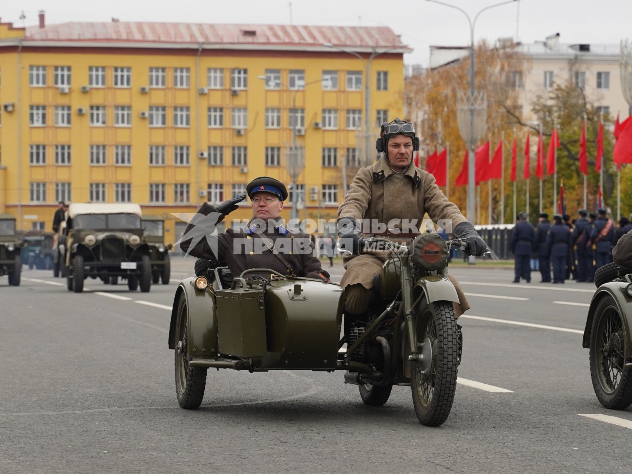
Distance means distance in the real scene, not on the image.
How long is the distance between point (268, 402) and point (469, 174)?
1618 inches

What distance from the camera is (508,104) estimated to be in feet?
223

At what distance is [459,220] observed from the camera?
25.7 feet

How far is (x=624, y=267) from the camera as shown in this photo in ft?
27.0

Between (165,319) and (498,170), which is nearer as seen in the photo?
(165,319)

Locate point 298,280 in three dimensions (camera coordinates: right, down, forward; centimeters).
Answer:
(-10, 27, 778)

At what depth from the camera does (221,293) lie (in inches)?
312

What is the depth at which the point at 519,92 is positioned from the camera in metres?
68.6

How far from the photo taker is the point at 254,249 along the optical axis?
834 centimetres

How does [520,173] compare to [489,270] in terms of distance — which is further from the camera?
[520,173]

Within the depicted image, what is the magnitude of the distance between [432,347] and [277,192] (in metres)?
1.80

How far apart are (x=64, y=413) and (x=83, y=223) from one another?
21868mm

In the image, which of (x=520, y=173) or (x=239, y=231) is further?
(x=520, y=173)

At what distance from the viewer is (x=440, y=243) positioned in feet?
23.9

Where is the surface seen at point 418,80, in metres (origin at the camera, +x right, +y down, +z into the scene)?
(5.64, -8.63, 69.90)

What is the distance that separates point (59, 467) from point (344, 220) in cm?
242

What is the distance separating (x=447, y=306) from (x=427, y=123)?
6209 centimetres

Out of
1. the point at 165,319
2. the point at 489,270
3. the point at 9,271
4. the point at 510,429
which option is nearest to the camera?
the point at 510,429

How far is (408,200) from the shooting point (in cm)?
812

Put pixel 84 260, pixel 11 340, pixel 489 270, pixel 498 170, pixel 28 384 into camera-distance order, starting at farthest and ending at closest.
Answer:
pixel 498 170 → pixel 489 270 → pixel 84 260 → pixel 11 340 → pixel 28 384

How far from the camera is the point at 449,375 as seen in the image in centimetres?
690

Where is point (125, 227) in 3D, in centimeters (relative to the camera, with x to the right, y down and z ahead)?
(-447, -22, 2967)

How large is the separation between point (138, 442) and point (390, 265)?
6.14 ft
